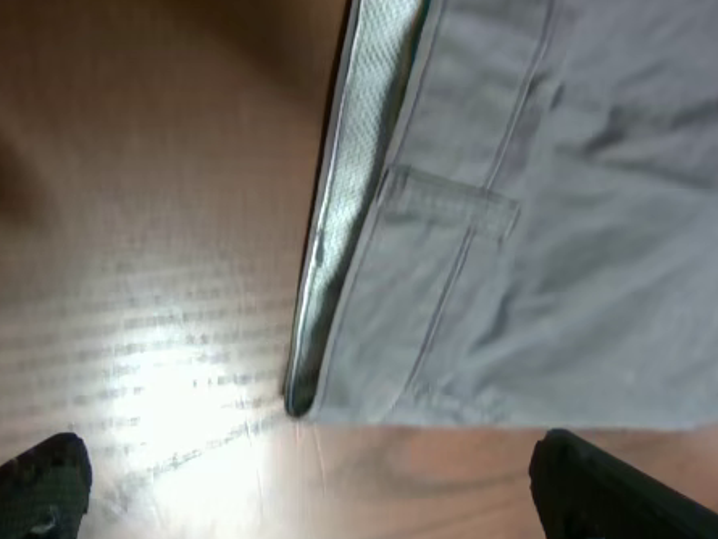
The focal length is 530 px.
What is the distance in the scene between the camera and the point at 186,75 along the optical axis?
130 mm

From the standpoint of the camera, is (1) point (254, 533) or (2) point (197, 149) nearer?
(2) point (197, 149)

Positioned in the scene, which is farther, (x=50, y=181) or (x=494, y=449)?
(x=494, y=449)

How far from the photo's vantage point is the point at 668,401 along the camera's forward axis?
0.292m

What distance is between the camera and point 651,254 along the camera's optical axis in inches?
9.59

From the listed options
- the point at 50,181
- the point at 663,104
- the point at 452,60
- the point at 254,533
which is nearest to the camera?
the point at 50,181

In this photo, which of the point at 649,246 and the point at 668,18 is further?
the point at 649,246

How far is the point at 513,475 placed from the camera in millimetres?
251

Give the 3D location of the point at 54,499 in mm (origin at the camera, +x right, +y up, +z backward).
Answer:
(-49, -37, -79)

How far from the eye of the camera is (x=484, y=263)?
0.199 m

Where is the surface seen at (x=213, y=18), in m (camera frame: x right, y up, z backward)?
(-0.037, 0.063, -0.129)

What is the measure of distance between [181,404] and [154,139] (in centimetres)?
8.0

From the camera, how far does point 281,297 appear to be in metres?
0.164

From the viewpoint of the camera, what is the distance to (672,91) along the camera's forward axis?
21.6cm

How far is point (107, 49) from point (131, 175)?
3.0cm

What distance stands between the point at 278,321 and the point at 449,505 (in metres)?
0.131

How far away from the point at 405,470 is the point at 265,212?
0.126 meters

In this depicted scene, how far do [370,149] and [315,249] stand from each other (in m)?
0.035

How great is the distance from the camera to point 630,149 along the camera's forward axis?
0.708ft

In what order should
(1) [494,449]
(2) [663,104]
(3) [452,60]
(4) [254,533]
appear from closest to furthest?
(3) [452,60] → (4) [254,533] → (2) [663,104] → (1) [494,449]

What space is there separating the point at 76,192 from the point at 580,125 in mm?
171

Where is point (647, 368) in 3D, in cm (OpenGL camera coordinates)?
(14.3, -4.9, -27.3)

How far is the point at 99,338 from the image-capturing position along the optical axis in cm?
14.0
